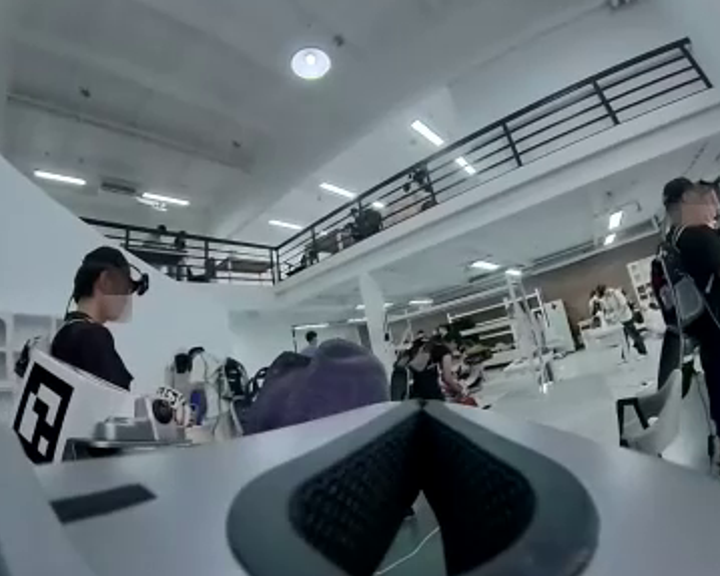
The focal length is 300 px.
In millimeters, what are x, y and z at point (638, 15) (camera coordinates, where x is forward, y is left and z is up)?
(1944, -3447, 3594)

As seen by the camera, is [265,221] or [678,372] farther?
[265,221]

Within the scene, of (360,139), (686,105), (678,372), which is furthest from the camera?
(360,139)

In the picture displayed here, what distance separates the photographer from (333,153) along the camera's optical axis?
580.2cm

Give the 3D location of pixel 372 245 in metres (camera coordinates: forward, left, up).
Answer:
(4.428, -0.165, 0.614)

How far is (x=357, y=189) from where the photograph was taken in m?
7.309

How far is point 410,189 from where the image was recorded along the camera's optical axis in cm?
452.5

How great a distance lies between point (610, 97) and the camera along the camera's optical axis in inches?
93.35

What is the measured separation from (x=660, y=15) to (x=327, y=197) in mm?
7476

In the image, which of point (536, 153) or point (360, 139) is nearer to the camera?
point (536, 153)

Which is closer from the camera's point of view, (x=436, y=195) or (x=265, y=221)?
(x=436, y=195)

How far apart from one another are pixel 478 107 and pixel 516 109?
1.989 ft

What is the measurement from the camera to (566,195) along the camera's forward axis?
2.863 m

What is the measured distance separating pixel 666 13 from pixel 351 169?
6377 mm

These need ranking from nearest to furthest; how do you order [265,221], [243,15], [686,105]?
[686,105], [243,15], [265,221]

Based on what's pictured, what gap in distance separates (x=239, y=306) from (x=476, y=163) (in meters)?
4.707

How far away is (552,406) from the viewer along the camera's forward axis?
1236mm

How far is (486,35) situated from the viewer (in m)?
3.371

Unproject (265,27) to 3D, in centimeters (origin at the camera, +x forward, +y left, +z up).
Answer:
(361.0, 159.4, 374.8)

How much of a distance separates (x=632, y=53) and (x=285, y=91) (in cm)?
524.7

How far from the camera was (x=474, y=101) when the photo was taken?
3.713 metres

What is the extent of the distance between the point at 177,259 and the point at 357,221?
368.9 cm

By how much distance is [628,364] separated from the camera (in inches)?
149.60
